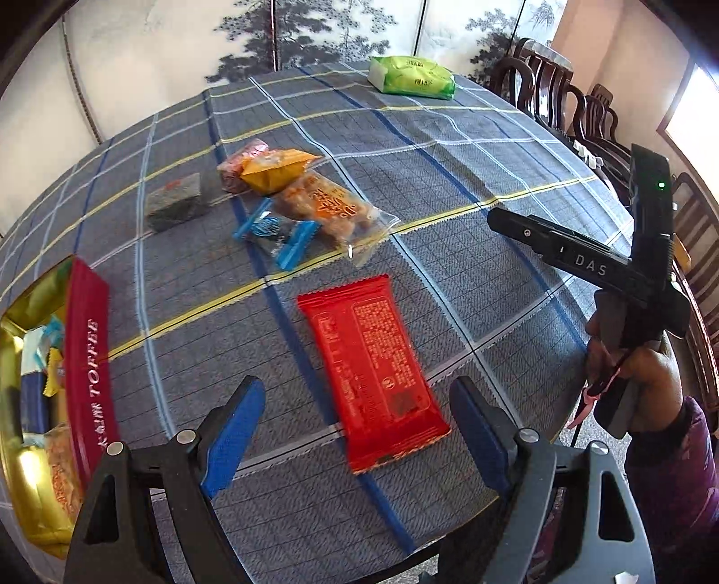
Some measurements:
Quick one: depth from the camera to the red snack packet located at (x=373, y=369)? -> It's about 15.5 centimeters away.
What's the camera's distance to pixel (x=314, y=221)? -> The depth is 19.4 centimeters.
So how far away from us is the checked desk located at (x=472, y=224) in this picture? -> I'd estimate 23.1 centimeters.
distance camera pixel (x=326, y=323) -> That's 16.4 centimeters.
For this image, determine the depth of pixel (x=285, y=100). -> Roughly 32.7 centimeters.
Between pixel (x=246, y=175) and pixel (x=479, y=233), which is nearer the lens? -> Should be pixel (x=246, y=175).
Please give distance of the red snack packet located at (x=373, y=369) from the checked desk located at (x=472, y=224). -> Somewhere around 16.5 centimeters.
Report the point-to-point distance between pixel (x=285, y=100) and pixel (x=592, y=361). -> roughly 50.0 centimeters
